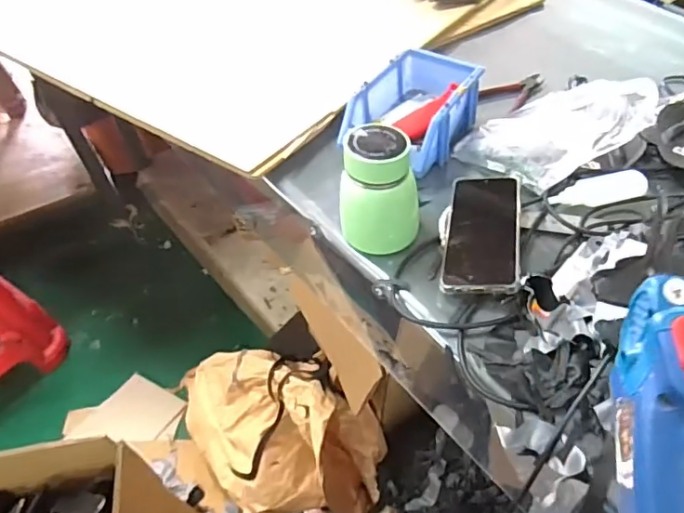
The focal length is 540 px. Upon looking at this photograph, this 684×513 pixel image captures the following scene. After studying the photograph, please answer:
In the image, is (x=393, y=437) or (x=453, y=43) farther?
(x=393, y=437)

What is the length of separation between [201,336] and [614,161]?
1.319m

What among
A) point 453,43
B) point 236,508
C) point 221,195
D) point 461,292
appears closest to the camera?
point 461,292

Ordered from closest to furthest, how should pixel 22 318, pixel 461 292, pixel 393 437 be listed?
1. pixel 461 292
2. pixel 393 437
3. pixel 22 318

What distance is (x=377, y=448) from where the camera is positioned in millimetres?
1040

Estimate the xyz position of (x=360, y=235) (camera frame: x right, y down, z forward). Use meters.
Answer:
(0.022, -0.023, 0.576)

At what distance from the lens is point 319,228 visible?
621mm

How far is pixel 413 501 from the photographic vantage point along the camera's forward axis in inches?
40.23

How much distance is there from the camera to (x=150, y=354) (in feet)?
5.320

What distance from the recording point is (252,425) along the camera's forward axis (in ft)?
3.708

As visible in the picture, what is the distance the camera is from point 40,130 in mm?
2131

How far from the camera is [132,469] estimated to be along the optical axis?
2.517 feet

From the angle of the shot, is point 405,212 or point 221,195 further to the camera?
point 221,195

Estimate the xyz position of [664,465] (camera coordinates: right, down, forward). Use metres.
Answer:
(0.110, 0.071, 0.168)

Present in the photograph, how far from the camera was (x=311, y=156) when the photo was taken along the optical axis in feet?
2.286

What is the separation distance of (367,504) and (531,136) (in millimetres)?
786

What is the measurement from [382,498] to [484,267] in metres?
0.684

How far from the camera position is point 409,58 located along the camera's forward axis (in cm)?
72.8

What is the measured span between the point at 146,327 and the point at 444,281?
1355 millimetres

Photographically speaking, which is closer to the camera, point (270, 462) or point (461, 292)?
point (461, 292)

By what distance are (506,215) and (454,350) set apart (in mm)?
167

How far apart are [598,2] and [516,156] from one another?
1.726 feet

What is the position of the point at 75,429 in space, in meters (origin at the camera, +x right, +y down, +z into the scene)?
(-0.626, 0.416, 1.436)
